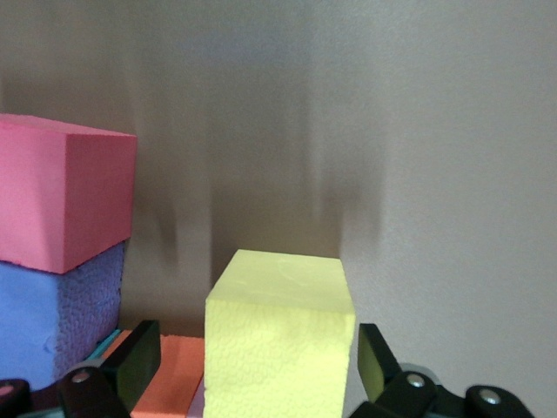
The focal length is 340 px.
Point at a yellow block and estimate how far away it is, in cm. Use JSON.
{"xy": [279, 309], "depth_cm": 12.8}
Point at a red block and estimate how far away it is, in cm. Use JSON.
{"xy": [66, 173], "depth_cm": 13.5}
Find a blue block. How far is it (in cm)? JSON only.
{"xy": [55, 315], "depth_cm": 14.7}
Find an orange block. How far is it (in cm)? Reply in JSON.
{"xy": [169, 394], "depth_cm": 16.5}
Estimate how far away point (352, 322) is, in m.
0.128
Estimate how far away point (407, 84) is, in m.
0.172
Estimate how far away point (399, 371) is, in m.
0.116
